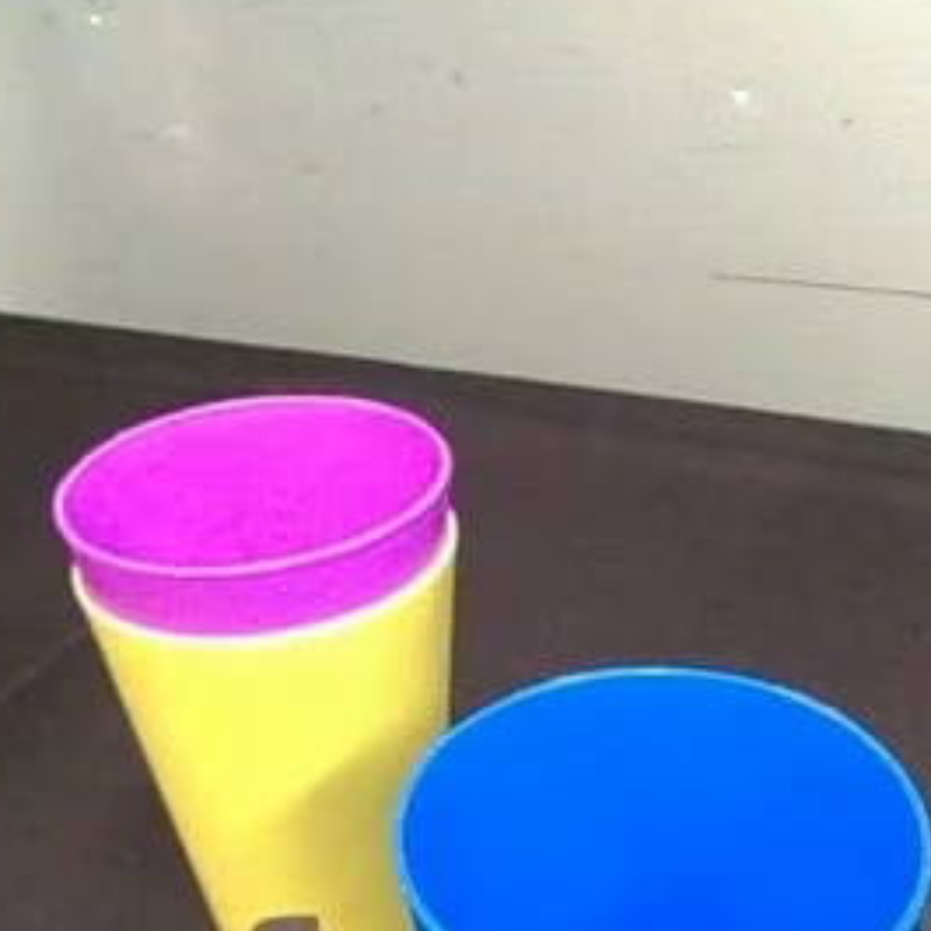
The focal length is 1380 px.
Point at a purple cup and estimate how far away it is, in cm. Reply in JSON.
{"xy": [267, 512], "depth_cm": 24.9}
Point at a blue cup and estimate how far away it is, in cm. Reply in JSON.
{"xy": [663, 862], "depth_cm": 20.5}
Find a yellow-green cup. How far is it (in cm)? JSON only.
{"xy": [281, 740], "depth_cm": 21.3}
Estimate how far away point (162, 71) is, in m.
0.808
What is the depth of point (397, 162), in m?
0.769
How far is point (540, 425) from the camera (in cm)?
45.6
